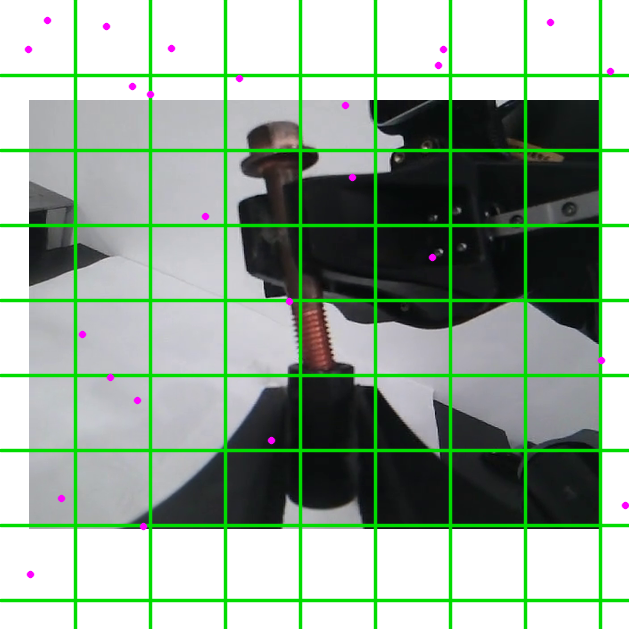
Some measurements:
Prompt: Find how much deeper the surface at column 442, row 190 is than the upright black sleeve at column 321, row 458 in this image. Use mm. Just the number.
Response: 44

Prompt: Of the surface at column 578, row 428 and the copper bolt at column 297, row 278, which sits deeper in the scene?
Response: surface at column 578, row 428

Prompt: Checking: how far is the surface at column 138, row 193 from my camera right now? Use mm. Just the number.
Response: 646

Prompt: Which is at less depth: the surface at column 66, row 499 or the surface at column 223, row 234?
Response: surface at column 66, row 499

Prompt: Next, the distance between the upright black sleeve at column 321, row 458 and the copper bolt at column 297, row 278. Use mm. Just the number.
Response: 45

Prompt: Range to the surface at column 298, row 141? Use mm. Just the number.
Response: 111

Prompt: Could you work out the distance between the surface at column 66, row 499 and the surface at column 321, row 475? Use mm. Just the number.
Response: 343

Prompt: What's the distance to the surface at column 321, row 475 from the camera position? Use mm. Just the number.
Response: 102

